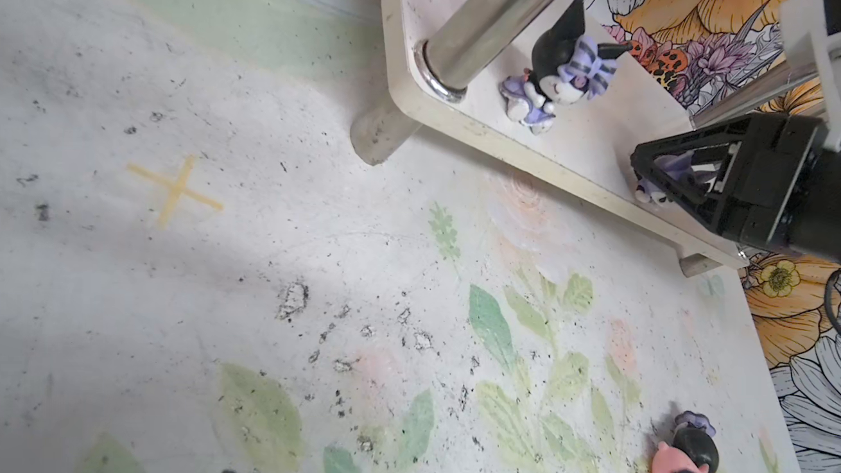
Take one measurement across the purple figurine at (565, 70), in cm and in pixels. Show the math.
Actual size ≈ 3.9 cm
Edges: (535, 45), (595, 96)
Size in the image = sqrt((595 - 535)^2 + (96 - 45)^2) = 79 px
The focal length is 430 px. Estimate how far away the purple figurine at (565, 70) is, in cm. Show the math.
Distance = focal length * actual size / size in the image = 430 * 3.9 / 79 = 21.2 cm
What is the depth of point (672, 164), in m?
0.29
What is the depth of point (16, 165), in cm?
13.8
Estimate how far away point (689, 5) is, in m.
0.61
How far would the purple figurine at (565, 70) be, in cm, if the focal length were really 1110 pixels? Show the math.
Distance = focal length * actual size / size in the image = 1110 * 3.9 / 79 = 54.8 cm
